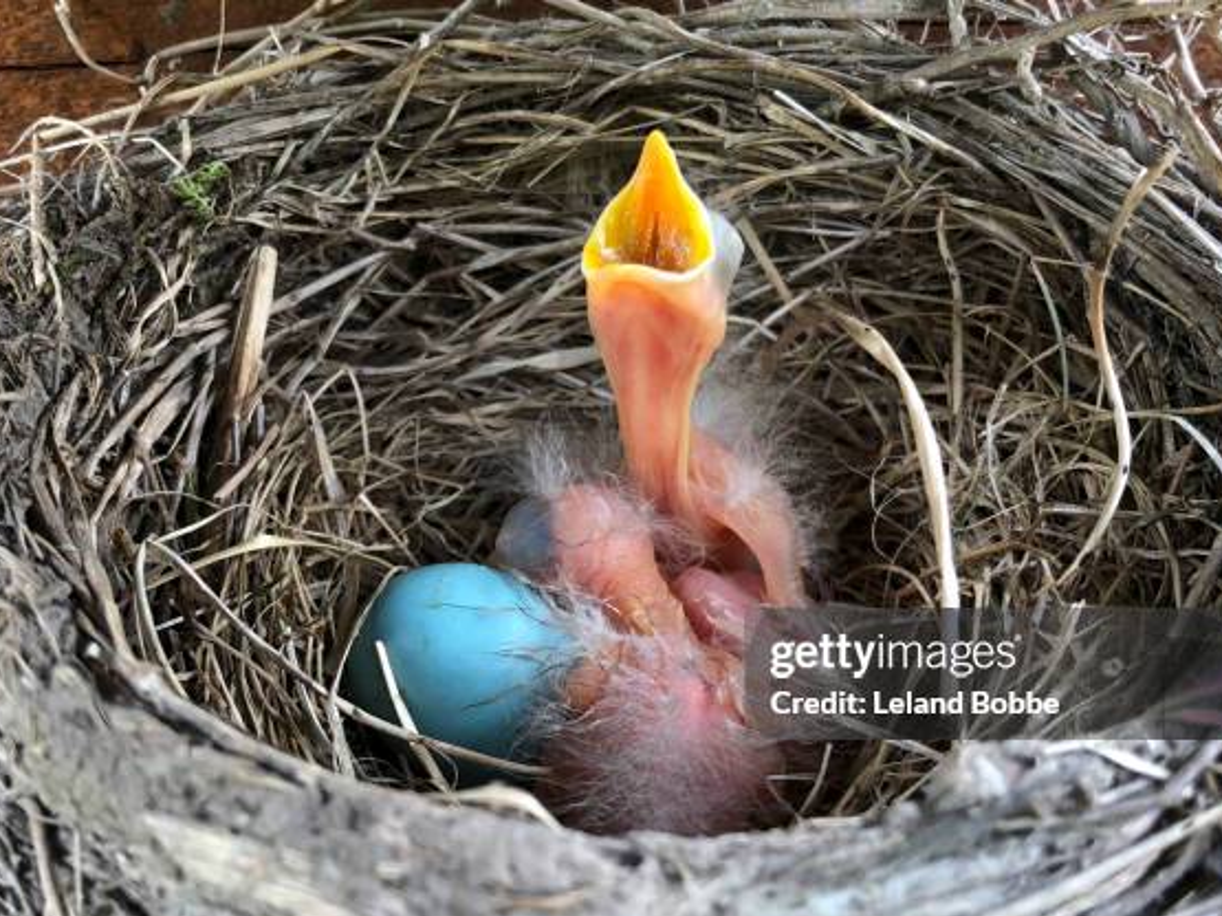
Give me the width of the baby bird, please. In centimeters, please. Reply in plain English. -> 3.1 centimeters
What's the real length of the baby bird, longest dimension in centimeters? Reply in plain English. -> Estimated 7.3 centimeters.
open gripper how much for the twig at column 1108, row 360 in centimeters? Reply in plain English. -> 0.2 centimeters, roughly.
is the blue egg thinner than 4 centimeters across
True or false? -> True
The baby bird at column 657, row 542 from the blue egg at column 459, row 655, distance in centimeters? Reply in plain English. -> Somewhere around 3.2 centimeters.
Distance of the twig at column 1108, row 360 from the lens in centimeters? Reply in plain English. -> 21.2 centimeters, roughly.
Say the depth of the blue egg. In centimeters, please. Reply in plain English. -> Roughly 21.6 centimeters.
